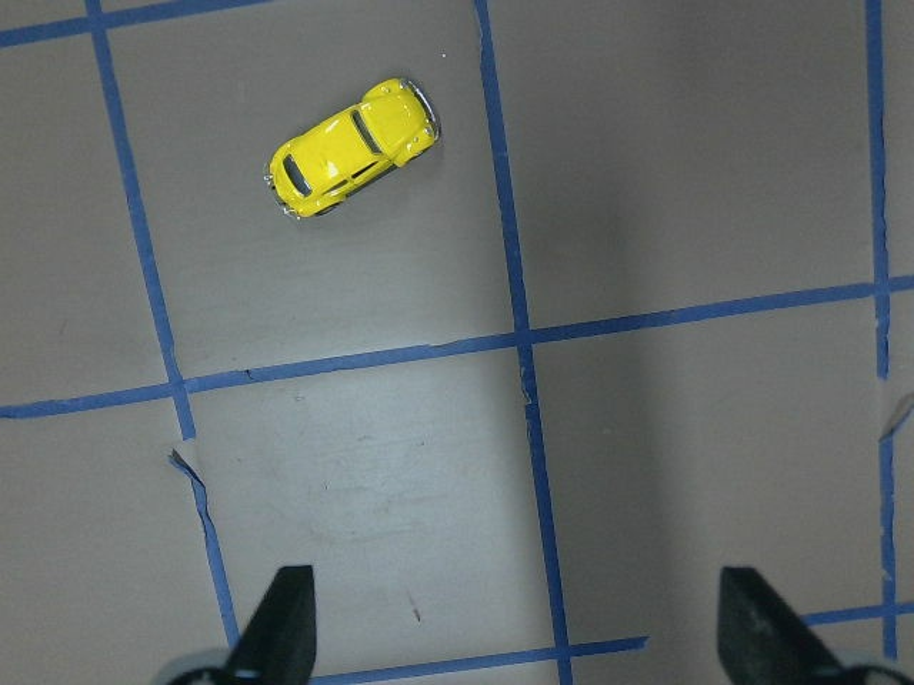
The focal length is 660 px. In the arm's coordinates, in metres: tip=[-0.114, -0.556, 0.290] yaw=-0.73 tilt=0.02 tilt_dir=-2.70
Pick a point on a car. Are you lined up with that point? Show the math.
Car: at (379, 134)
Going straight down, the gripper lands at: (485, 372)
Gap right in the image ≈ -0.061 m
Gap up in the image ≈ 0.154 m
Image right, in the arm's axes = (cos(yaw), sin(yaw)) = (cos(-0.73), sin(-0.73)) = (0.745, -0.667)
Image up, in the arm's axes = (-sin(yaw), cos(yaw)) = (0.667, 0.745)
Move = gap right × image right + gap up × image up = -0.061 × (0.745, -0.667) + 0.154 × (0.667, 0.745) = (0.057, 0.155) m
Target = tip + move = (-0.114, -0.556) + (0.057, 0.155) = (-0.057, -0.401) m
Distance to move = √(0.057² + 0.155²) = 0.165 m
Lined up (within 0.02 m)? 0.165 ≥ 0.02, so no
